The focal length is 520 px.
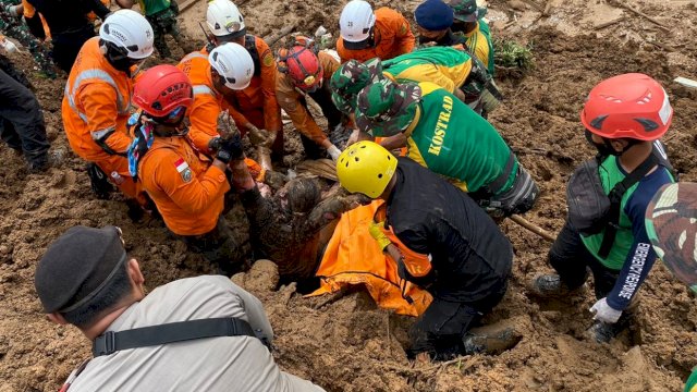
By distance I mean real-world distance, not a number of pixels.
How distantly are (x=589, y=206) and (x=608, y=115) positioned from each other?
543mm

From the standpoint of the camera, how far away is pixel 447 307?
3.42 meters

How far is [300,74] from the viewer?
459 centimetres

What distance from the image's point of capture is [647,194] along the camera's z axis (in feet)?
9.20

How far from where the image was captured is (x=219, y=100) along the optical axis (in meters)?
4.66

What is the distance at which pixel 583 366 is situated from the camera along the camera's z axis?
3.24 metres

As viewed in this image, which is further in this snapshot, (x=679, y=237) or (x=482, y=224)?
(x=482, y=224)

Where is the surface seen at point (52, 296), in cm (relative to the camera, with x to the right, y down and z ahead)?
(-102, 35, 178)

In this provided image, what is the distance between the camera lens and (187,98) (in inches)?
139

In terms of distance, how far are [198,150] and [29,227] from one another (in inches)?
72.0

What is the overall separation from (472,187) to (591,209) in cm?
104

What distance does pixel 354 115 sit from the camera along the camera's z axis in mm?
4047

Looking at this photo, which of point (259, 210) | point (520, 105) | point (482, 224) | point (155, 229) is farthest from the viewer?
point (520, 105)

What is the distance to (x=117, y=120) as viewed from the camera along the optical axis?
166 inches

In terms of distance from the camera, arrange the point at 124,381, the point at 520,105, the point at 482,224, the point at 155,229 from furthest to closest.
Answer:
the point at 520,105 → the point at 155,229 → the point at 482,224 → the point at 124,381

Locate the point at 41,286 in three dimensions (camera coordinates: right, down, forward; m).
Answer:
(-1.06, 0.31, 1.78)

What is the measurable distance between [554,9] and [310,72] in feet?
17.0

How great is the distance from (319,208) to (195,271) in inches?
53.9

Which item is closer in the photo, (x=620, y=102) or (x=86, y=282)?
(x=86, y=282)

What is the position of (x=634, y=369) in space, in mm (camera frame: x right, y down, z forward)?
(1706, 1036, 3078)

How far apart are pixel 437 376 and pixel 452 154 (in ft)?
5.01

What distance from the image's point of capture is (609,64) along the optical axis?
6777 millimetres

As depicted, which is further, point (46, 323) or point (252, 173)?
point (252, 173)
